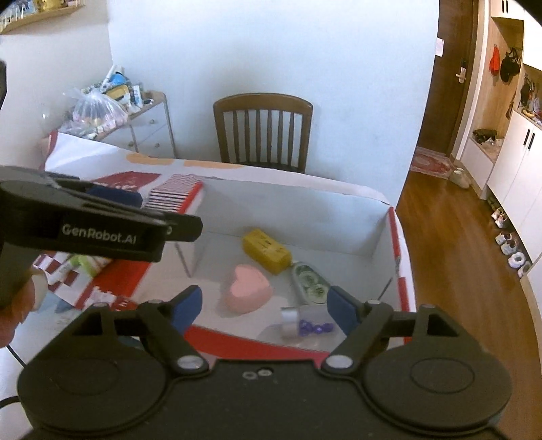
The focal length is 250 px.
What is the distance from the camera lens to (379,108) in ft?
3.173

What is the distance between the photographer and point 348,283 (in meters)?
0.357

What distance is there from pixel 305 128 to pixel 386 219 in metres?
0.887

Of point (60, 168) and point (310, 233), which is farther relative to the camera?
point (60, 168)

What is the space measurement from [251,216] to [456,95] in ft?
9.640

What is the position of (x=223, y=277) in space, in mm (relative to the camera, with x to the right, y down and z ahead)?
(-62, 69, 369)

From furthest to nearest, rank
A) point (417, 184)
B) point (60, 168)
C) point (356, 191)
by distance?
point (417, 184)
point (60, 168)
point (356, 191)

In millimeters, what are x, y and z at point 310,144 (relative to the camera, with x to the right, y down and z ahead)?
(220, -431, 1186)

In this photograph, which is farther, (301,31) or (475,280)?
(475,280)

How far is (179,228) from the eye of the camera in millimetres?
146

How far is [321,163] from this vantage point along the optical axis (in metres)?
1.245

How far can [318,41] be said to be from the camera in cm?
82.8

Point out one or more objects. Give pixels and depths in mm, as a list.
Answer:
- yellow box [267,250]: 364 mm
- pink heart-shaped case [249,293]: 323 mm
- wooden chair [264,129]: 1173 mm

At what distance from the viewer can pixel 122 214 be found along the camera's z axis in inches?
3.89

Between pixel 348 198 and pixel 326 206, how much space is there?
0.035 metres

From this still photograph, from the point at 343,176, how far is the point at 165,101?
3.425 ft

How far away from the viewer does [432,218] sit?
5.360 feet

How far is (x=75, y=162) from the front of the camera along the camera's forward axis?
69.5 centimetres
